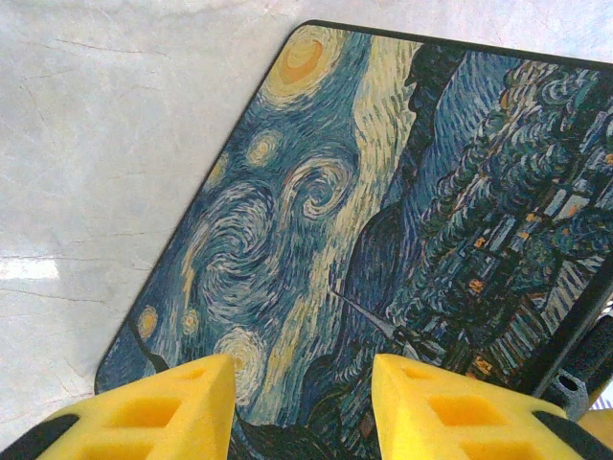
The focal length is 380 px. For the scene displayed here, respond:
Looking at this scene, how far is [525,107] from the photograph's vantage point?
0.12 m

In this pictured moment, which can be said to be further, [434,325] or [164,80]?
[164,80]

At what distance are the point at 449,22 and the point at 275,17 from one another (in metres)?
0.16

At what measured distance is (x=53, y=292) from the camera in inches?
7.43

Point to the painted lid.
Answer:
[383,192]

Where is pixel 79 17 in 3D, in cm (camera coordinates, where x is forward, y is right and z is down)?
(14.6, -8.7, -8.4)

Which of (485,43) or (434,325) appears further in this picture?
(485,43)

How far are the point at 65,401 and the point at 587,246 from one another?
0.27 m

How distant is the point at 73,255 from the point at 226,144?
98mm

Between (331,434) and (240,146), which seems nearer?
(331,434)

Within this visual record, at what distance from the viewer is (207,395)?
2.73 inches

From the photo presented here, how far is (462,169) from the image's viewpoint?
0.12 meters

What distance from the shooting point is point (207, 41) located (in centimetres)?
18.1

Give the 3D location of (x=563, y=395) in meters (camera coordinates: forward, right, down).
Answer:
(0.116, 0.082, 0.051)

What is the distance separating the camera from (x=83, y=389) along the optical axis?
22.6 cm

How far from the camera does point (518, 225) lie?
0.371 ft

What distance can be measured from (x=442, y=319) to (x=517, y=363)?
0.078 feet

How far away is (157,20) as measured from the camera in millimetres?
163
